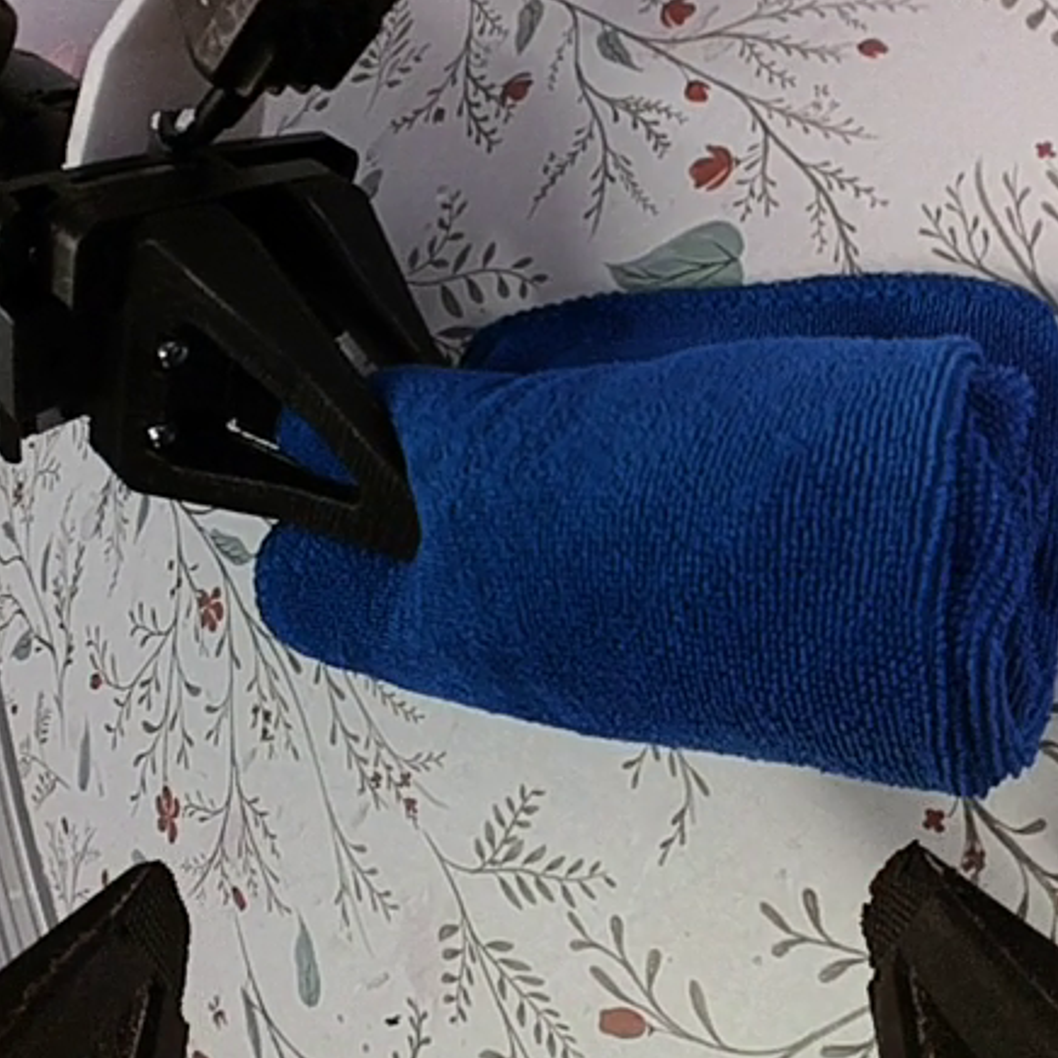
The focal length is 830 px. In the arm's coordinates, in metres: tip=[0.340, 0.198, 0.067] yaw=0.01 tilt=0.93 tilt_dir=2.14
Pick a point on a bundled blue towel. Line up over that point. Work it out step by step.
Bundled blue towel: pixel (738, 520)
Spot straight below the gripper: (719, 849)
Offset right in the image ≈ 0.026 m
Offset up in the image ≈ 0.048 m
Image right, in the arm's axes = (cos(yaw), sin(yaw)) = (cos(0.01), sin(0.01)) = (1.000, 0.010)
Image up, in the arm's axes = (-sin(yaw), cos(yaw)) = (-0.010, 1.000)
Move = offset right × image right + offset up × image up = 0.026 × (1.000, 0.010) + 0.048 × (-0.010, 1.000) = (0.026, 0.048) m
New position = tip + move = (0.340, 0.198) + (0.026, 0.048) = (0.366, 0.246) m
Distance to move = √(0.026² + 0.048²) = 0.055 m
Already lined up (within 0.02 m)? 0.055 ≥ 0.02, so no
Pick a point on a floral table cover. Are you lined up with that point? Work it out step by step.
Floral table cover: pixel (615, 100)
Spot straight below the gripper: (719, 849)
Offset right in the image ≈ -0.008 m
Offset up in the image ≈ 0.176 m
Image right, in the arm's axes = (cos(yaw), sin(yaw)) = (cos(0.01), sin(0.01)) = (1.000, 0.010)
Image up, in the arm's axes = (-sin(yaw), cos(yaw)) = (-0.010, 1.000)
Move = offset right × image right + offset up × image up = -0.008 × (1.000, 0.010) + 0.176 × (-0.010, 1.000) = (-0.010, 0.176) m
New position = tip + move = (0.340, 0.198) + (-0.010, 0.176) = (0.330, 0.374) m
Distance to move = √((-0.010)² + 0.176²) = 0.176 m
Lined up (within 0.02 m)? 0.176 ≥ 0.02, so no
